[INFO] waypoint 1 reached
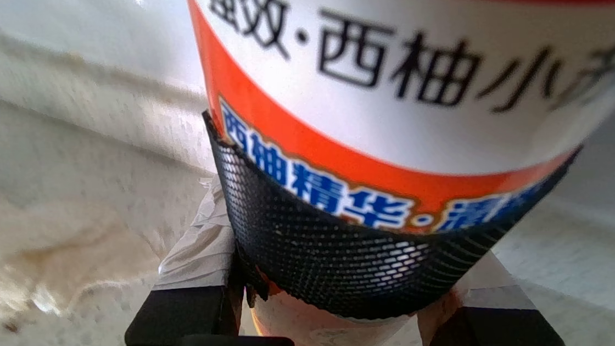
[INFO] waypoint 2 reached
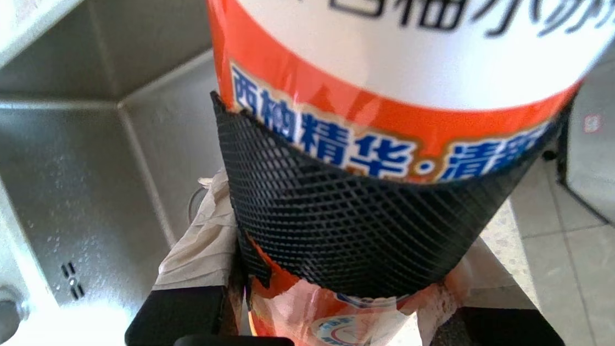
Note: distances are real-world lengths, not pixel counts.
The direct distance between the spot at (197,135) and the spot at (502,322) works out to 0.523 metres.
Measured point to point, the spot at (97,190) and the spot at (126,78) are 0.171 metres apart.
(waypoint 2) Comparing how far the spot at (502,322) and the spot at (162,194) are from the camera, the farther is the spot at (162,194).
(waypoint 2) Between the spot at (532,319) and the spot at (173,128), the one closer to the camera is the spot at (532,319).
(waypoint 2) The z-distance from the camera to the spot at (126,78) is 0.518 metres.
